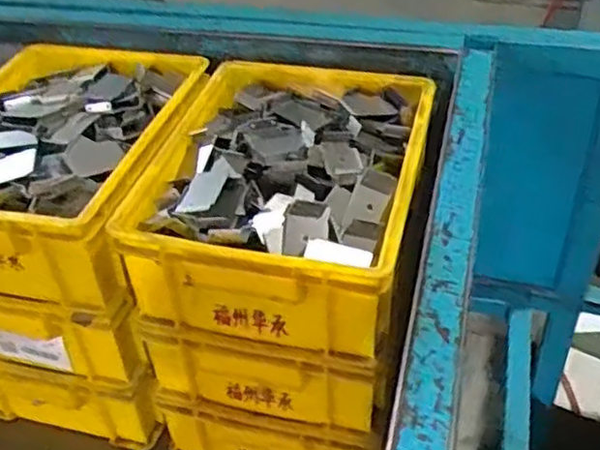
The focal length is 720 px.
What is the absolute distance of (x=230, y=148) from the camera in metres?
0.723

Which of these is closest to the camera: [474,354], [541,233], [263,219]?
[263,219]

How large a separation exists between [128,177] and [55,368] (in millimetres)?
261

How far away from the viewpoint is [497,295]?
1.026 m

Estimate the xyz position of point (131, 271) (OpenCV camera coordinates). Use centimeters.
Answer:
(-16.2, 4.5, 68.6)

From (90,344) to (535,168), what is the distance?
62.4 cm

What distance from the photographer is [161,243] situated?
63.5 cm

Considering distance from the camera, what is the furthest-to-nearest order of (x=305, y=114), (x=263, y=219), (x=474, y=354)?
(x=474, y=354)
(x=305, y=114)
(x=263, y=219)

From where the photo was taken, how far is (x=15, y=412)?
2.915 ft

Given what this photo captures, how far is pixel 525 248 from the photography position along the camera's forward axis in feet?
3.366

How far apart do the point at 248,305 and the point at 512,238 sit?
484mm

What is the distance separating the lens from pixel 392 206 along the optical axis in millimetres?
652

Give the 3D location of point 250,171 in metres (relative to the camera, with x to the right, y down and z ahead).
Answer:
(-0.049, -0.053, 0.709)

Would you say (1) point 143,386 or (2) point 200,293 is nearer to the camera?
(2) point 200,293

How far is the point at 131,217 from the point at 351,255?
20.8cm

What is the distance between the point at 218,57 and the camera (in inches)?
34.85

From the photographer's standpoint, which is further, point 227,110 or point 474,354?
point 474,354

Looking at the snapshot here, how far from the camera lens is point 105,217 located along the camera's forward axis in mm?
664

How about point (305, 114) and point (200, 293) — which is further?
point (305, 114)

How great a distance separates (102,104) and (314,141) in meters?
0.248

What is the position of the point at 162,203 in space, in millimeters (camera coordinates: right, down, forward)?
(-131, -20, 677)

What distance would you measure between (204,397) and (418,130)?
0.361 m

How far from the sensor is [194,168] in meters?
0.744
